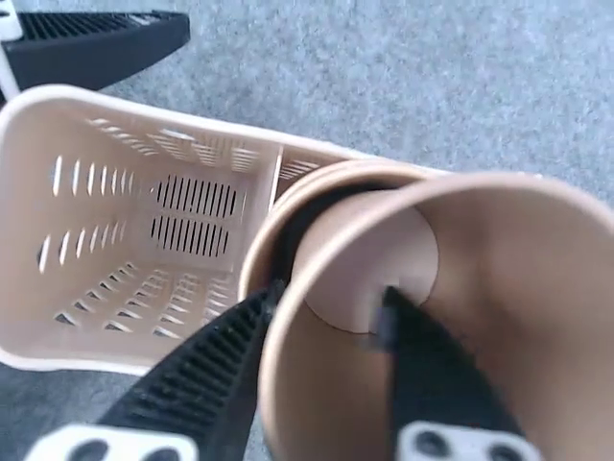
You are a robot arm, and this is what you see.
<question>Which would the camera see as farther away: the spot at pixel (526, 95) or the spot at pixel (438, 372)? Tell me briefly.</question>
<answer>The spot at pixel (526, 95) is farther.</answer>
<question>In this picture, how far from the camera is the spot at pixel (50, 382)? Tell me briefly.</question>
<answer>The depth is 26.5 centimetres.</answer>
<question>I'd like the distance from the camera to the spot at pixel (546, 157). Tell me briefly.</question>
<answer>The spot at pixel (546, 157) sits about 32.6 centimetres away.</answer>
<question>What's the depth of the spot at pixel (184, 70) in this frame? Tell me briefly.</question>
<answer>27.1 centimetres or so.</answer>
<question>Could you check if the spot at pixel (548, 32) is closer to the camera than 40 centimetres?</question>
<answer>Yes.</answer>
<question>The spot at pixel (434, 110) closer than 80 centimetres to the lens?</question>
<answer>Yes.</answer>
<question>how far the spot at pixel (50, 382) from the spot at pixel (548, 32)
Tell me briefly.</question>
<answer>It comes to 41.6 centimetres.</answer>
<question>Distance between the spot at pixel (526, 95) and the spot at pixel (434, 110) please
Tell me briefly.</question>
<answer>Approximately 7.5 centimetres.</answer>
